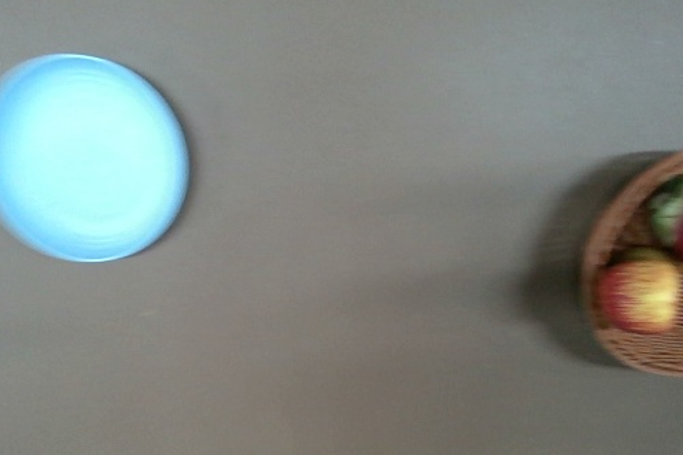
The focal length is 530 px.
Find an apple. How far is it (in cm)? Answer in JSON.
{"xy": [638, 293], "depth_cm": 48.2}
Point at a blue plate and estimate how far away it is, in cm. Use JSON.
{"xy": [78, 158], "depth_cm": 54.0}
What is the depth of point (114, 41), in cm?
51.6
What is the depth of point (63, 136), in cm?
53.4
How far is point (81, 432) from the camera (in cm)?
63.1
